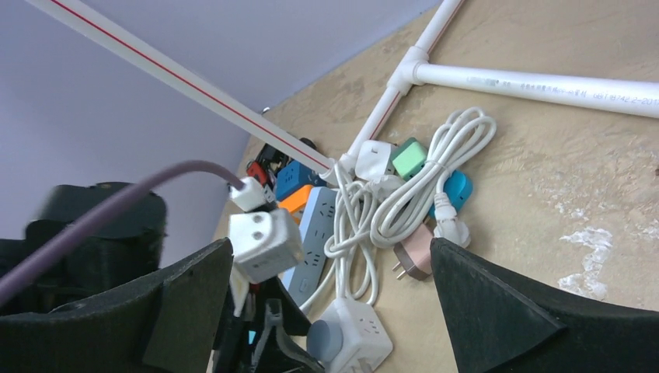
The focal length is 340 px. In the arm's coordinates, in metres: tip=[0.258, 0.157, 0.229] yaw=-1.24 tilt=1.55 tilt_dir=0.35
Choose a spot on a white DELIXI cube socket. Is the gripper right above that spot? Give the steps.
White DELIXI cube socket: pixel (264, 232)
Where the gripper would land: (530, 350)
Offset right in the image: about -0.072 m
Offset up in the image: about 0.049 m
Image right, in the arm's axes = (cos(yaw), sin(yaw)) = (cos(-1.24), sin(-1.24)) = (0.325, -0.946)
Image up, in the arm's axes = (-sin(yaw), cos(yaw)) = (0.946, 0.325)
Move = offset right * image right + offset up * image up = -0.072 * (0.325, -0.946) + 0.049 * (0.946, 0.325) = (0.023, 0.084) m
Goal = tip + move = (0.258, 0.157) + (0.023, 0.084) = (0.281, 0.241) m
Length of the move = sqrt(0.023^2 + 0.084^2) = 0.087 m
Lined up (within 0.02 m)? 0.087 >= 0.02, so no
